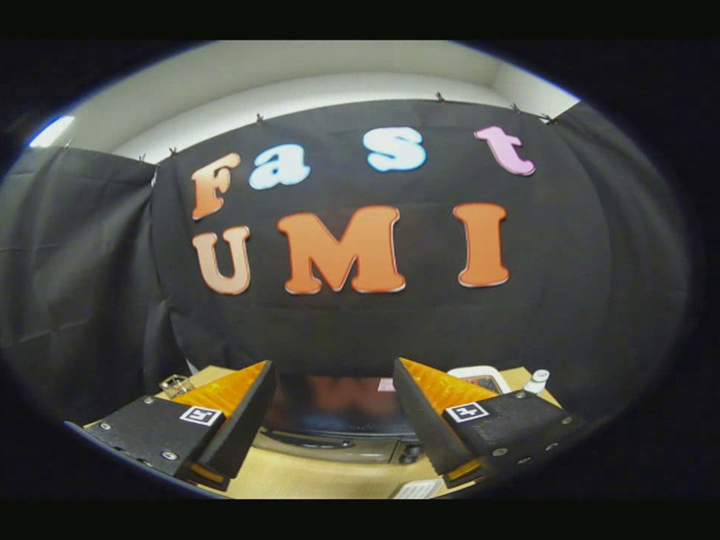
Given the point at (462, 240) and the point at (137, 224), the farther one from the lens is the point at (137, 224).
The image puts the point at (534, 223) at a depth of 22.0 in.
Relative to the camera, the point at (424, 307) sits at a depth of 24.5 in.
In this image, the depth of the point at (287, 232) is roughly 26.5 in.
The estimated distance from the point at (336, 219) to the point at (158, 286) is 35.2 in.
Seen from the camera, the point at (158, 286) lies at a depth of 32.9 in.
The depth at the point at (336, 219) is 25.3 in.
